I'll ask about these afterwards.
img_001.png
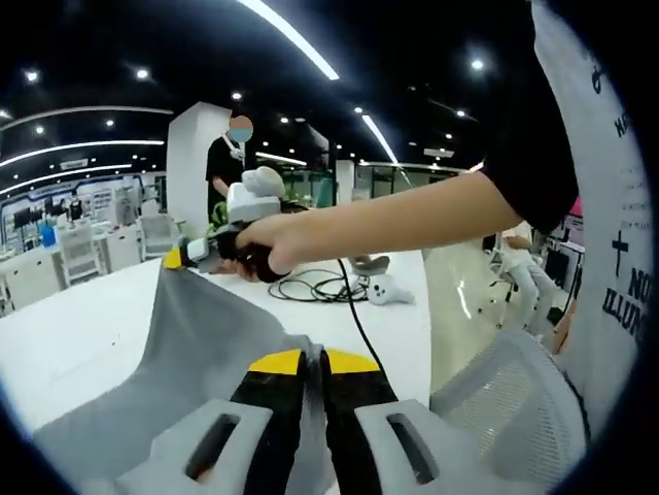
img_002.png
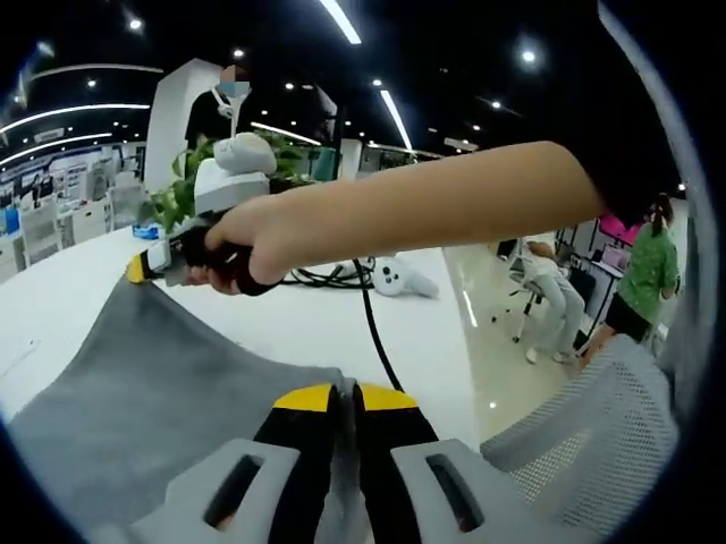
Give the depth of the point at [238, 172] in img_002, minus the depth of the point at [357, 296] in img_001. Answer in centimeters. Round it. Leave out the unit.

-45

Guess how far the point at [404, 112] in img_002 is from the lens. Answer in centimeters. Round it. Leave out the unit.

399

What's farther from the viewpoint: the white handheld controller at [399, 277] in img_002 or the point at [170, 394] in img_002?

white handheld controller at [399, 277] in img_002

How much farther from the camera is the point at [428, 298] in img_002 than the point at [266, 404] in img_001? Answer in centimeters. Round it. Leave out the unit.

42

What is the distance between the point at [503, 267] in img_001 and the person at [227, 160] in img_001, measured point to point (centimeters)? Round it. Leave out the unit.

256

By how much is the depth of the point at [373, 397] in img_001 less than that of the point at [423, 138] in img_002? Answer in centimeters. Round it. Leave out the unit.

486

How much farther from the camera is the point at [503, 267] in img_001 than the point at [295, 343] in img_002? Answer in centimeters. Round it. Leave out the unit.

124

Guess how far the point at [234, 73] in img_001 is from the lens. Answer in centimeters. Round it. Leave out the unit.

211

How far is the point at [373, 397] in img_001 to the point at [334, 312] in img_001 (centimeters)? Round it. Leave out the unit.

49

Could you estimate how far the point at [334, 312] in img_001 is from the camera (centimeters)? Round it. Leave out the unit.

54

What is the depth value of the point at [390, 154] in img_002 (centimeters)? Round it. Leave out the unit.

519

